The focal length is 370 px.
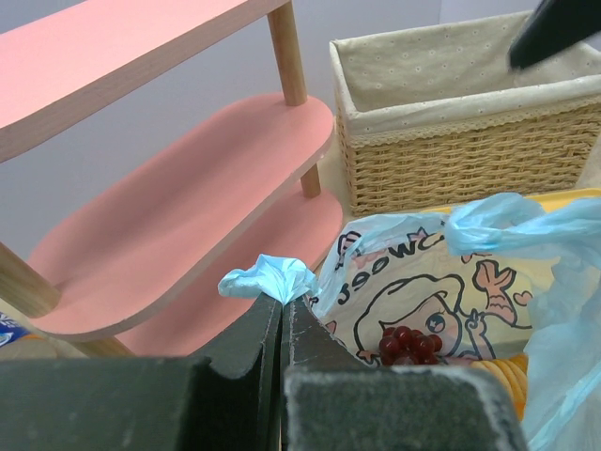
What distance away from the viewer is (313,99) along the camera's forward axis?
0.483 metres

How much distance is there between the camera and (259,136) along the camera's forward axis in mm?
439

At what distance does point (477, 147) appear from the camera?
50.6 cm

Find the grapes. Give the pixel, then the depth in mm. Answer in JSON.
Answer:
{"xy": [408, 343], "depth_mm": 354}

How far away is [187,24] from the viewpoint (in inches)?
9.61

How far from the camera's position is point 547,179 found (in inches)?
21.77

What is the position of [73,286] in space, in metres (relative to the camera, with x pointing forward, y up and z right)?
(0.324, -0.051, -0.208)

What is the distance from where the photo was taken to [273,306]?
11.2 centimetres

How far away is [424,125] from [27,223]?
61.7 cm

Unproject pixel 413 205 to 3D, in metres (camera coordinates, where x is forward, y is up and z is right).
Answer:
(0.578, 0.037, 0.169)

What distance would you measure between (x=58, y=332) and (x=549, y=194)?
2.096ft

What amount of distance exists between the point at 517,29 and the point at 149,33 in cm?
62.9

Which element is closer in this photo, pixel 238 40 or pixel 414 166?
pixel 414 166

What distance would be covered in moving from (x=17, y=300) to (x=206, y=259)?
14.8 cm

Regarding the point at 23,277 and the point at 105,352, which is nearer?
the point at 23,277

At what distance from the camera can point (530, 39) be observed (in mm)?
161

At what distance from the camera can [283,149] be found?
41.5 cm

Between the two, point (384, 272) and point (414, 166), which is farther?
point (414, 166)
